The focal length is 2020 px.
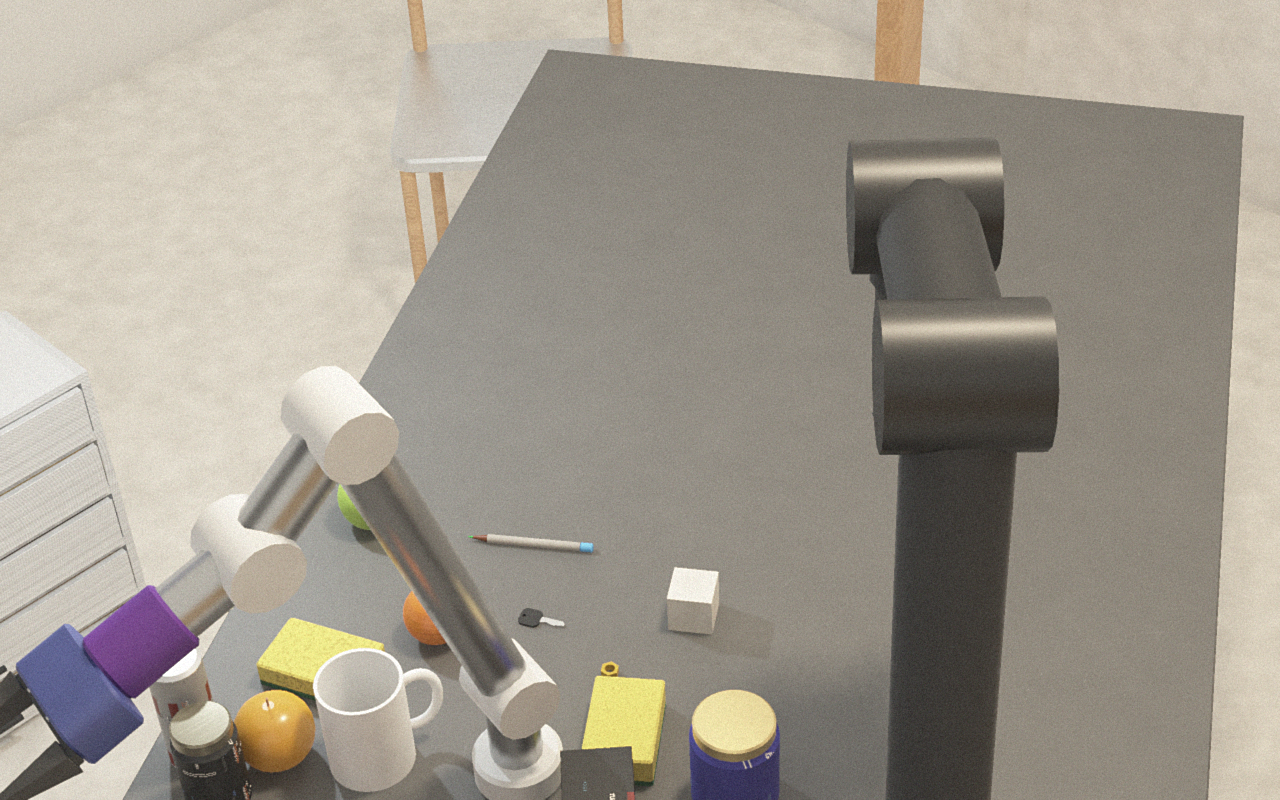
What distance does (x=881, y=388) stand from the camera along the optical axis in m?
1.380

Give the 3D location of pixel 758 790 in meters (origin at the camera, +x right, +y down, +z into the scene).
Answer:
(0.107, 0.352, 1.820)

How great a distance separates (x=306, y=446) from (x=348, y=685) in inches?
18.04

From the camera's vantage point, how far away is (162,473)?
3676mm

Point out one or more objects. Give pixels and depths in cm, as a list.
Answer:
- sponge [628, 721]: 190.7 cm
- jar [208, 753]: 181.6 cm

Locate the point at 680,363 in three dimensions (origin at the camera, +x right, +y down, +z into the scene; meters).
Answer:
(0.048, -0.043, 2.378)

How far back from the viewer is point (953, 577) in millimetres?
1452

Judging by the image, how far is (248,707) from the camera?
6.225 feet

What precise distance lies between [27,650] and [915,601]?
2036 mm

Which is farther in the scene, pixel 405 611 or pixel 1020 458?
pixel 1020 458

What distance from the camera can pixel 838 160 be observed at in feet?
8.854

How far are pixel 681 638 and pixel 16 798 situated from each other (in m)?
0.745

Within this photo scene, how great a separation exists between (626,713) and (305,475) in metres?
0.518

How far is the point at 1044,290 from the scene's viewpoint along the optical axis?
2459 millimetres

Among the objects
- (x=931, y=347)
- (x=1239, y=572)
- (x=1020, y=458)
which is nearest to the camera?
(x=931, y=347)

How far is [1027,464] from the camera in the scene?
87.27 inches

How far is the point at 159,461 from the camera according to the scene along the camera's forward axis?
3.702m

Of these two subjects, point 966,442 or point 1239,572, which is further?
point 1239,572
